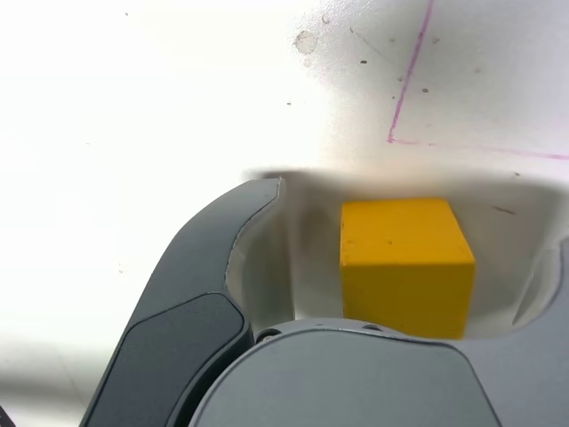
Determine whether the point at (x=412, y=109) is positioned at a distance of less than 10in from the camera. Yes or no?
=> yes
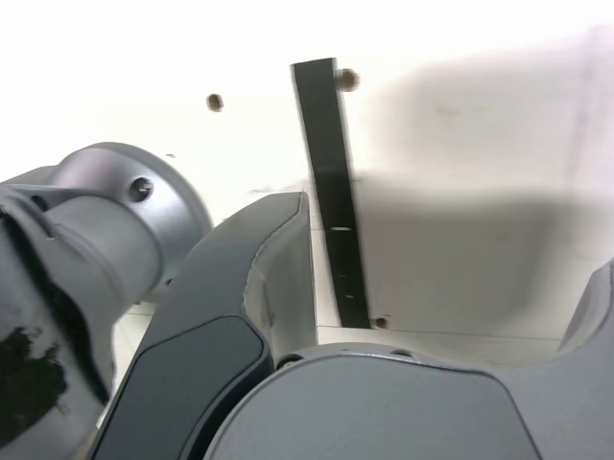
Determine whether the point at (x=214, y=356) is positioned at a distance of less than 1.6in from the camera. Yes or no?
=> no
